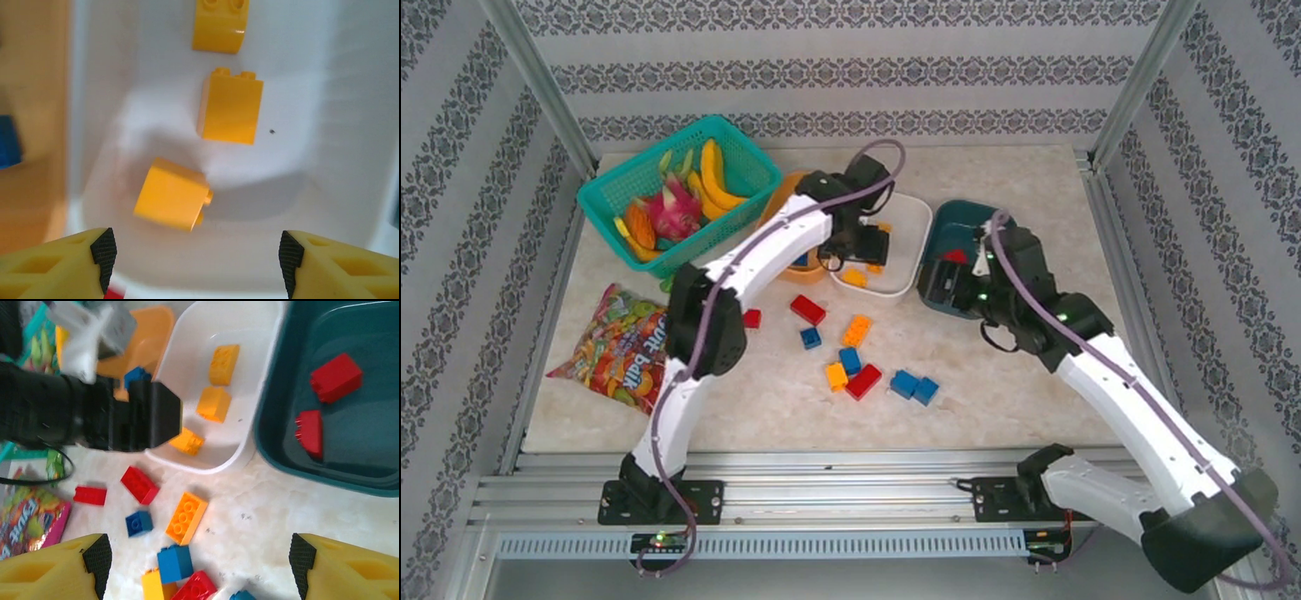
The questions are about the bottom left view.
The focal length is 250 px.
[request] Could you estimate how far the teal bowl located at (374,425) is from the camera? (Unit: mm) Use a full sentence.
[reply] Measured from the camera, the teal bowl located at (374,425) is 260 mm away.
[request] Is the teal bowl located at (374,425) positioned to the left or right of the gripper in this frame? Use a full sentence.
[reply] Compared with the jaws, the teal bowl located at (374,425) is off to the right.
